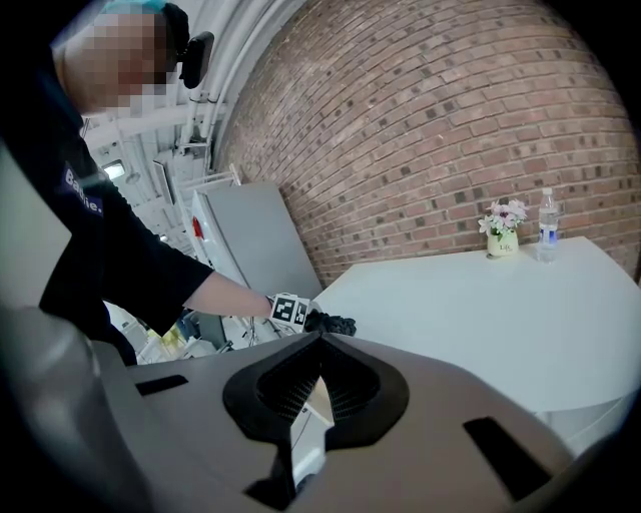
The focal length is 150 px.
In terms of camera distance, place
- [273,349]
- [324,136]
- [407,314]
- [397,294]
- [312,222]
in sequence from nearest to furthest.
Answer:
[273,349] < [407,314] < [397,294] < [324,136] < [312,222]

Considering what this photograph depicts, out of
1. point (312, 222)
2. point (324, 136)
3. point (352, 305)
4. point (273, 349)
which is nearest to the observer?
point (273, 349)

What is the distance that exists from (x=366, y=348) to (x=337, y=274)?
1036mm

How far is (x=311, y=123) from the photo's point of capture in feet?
2.323

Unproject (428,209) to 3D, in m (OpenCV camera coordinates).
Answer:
(0.460, -0.200, 0.568)

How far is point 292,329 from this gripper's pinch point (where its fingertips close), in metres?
0.255

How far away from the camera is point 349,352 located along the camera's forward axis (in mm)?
74

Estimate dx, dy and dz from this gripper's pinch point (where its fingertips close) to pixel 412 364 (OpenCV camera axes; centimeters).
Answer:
(5.2, 0.1, -4.7)

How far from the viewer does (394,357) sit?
6.7 cm

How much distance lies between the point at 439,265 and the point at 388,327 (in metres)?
0.371

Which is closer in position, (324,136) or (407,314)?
(407,314)

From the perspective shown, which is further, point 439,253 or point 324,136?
point 324,136

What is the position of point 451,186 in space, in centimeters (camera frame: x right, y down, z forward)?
(51.6, -27.6, 46.9)

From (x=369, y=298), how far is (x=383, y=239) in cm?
35.3

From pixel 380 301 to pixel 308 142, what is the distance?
0.922m

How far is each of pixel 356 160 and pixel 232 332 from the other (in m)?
3.237

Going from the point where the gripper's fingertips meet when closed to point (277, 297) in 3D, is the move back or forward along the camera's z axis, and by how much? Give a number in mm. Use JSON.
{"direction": "forward", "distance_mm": 248}

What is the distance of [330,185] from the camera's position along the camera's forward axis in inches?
32.77

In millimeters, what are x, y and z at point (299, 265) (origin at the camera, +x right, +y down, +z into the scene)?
(-159, 66, 1086)

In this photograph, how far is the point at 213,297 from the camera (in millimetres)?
290

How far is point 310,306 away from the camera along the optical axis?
42.1cm

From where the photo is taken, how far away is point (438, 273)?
49.9cm

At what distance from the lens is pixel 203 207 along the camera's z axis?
0.668m

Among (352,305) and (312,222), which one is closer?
(352,305)

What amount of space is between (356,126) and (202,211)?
883mm

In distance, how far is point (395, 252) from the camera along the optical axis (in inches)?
29.77

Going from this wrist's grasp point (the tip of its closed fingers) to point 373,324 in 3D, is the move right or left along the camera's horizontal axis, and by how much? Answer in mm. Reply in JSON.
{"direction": "right", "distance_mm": 162}
